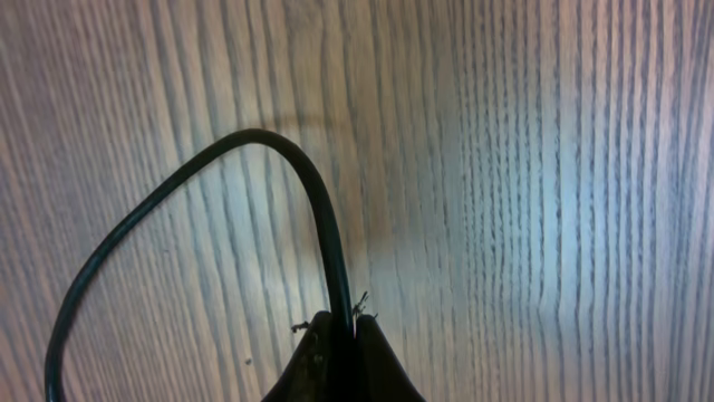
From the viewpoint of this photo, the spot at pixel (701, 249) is 160mm away.
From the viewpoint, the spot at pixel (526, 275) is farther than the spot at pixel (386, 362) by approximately 93mm.
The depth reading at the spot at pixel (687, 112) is 147mm.
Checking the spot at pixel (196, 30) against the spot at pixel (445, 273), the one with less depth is the spot at pixel (196, 30).
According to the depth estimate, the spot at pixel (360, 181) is 148mm from the camera.
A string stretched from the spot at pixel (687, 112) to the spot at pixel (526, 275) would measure 93mm.
